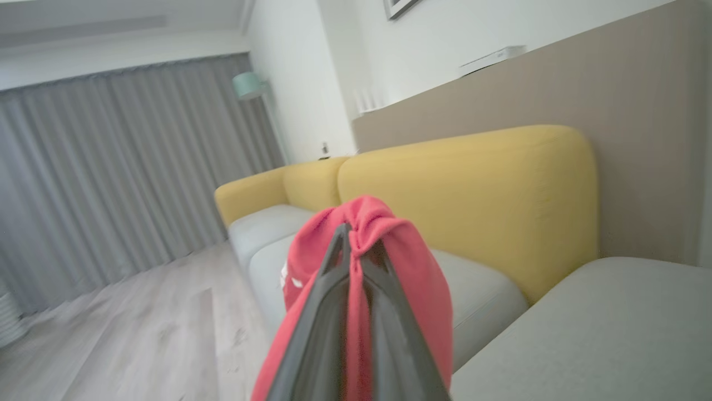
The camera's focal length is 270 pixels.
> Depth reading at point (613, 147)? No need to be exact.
71 centimetres
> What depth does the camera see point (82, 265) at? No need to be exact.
269 centimetres
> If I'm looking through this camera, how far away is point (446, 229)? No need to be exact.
93 centimetres
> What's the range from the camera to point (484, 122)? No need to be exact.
102 centimetres
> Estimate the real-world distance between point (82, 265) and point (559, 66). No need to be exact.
404 centimetres
